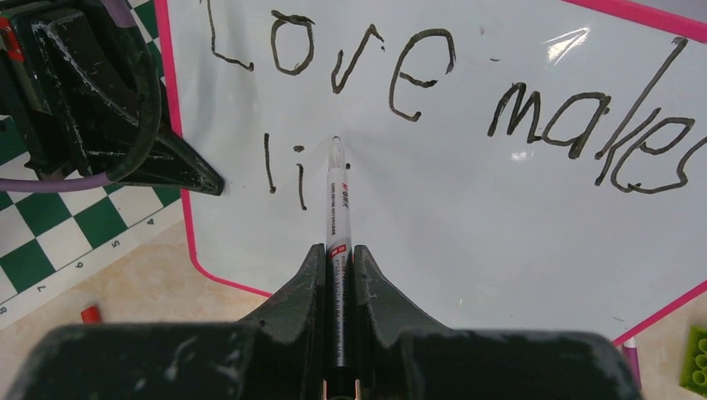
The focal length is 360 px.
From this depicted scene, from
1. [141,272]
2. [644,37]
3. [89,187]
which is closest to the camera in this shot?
[644,37]

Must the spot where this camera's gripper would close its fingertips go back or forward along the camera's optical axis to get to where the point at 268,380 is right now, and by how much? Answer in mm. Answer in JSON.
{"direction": "back", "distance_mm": 112}

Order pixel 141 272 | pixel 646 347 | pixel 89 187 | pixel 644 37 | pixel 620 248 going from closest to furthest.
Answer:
pixel 644 37, pixel 89 187, pixel 620 248, pixel 141 272, pixel 646 347

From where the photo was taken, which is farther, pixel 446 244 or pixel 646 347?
pixel 646 347

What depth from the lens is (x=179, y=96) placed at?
202 millimetres

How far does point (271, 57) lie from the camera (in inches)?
7.06

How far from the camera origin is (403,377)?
0.032 metres

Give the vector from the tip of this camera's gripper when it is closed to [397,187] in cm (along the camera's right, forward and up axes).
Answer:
(3.0, 7.1, 3.0)

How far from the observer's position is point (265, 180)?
0.234 metres

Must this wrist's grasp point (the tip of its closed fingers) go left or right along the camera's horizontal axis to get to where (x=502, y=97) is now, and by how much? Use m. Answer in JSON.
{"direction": "right", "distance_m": 0.076}

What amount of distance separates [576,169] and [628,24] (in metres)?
0.072

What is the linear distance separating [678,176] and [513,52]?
0.112m

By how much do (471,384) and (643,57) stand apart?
18.4cm

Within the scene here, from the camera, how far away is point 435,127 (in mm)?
190

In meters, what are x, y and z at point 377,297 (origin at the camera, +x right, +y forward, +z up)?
(0.006, 0.090, -0.024)

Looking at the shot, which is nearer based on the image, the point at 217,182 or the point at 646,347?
the point at 217,182

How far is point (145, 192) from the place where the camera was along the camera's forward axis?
33.6cm

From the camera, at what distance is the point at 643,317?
0.834 feet

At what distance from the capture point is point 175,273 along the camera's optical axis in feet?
1.098

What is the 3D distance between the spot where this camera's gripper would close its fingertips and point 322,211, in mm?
97

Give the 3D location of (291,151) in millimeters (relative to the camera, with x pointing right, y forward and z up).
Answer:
(-37, 216, 31)

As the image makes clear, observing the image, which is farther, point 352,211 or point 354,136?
point 352,211

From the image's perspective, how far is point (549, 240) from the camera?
225mm

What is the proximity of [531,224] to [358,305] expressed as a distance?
0.560ft

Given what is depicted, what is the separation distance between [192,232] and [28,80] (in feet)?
0.448

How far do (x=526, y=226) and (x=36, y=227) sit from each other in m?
0.412

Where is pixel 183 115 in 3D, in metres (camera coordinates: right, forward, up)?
(-0.101, 0.211, 0.051)
